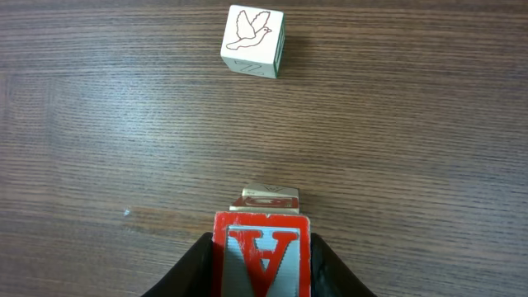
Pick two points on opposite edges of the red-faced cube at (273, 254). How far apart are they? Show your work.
Actual size ≈ 3.0 cm
Opposite edges: (213, 254), (309, 254)
Apparent size = 309 - 213 = 96 px
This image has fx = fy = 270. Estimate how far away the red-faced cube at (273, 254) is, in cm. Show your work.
Depth = focal length * actual size / apparent size = 270 * 3.0 / 96 = 8.4 cm
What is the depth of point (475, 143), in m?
0.159
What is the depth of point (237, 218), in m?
0.085
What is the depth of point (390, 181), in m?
0.164
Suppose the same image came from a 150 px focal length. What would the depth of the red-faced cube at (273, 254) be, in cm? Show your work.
Depth = focal length * actual size / apparent size = 150 * 3.0 / 96 = 4.7 cm
